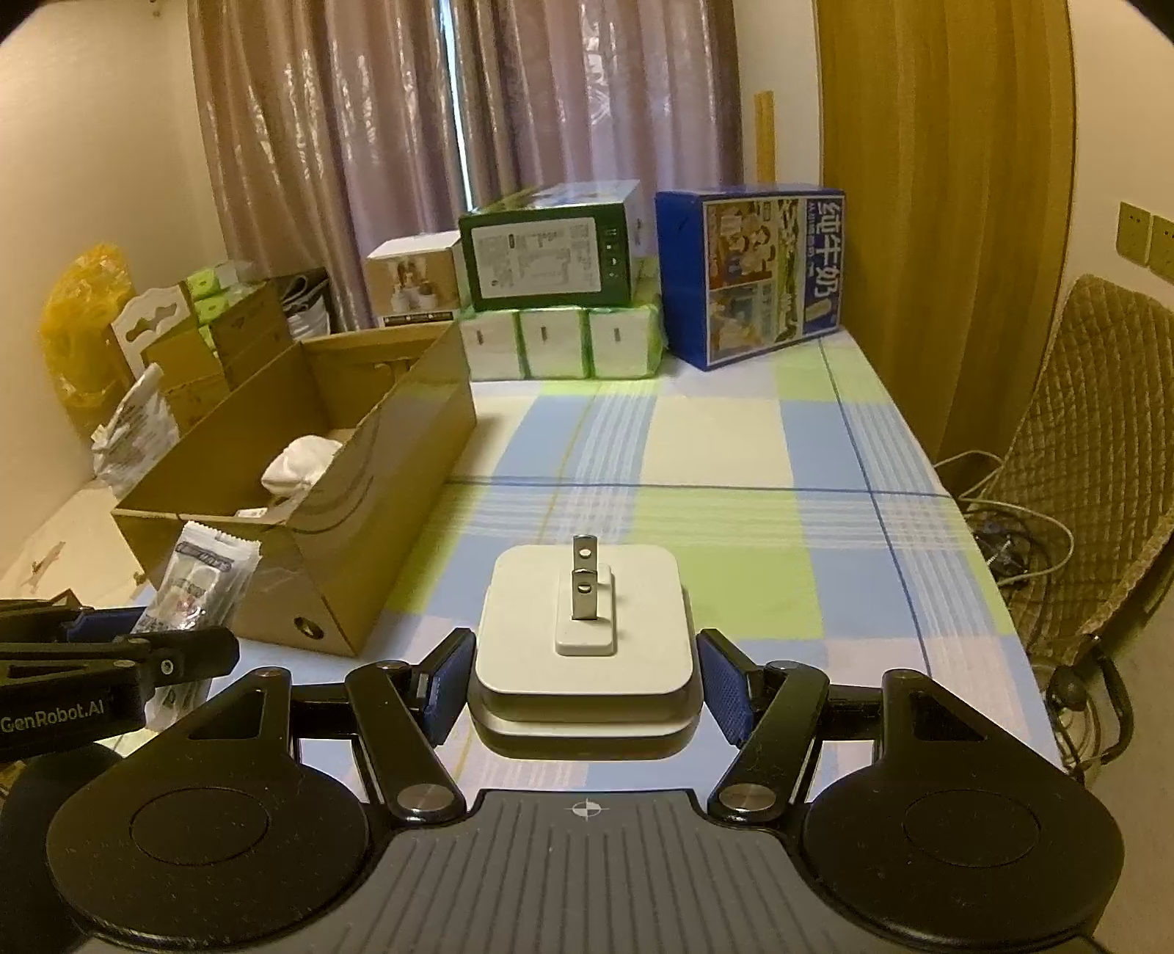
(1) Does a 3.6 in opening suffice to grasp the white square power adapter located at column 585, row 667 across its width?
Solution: yes
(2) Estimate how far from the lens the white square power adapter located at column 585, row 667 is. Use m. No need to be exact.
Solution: about 0.12 m
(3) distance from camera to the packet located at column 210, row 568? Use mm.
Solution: about 180 mm
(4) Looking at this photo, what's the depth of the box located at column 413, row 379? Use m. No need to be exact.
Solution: about 0.46 m
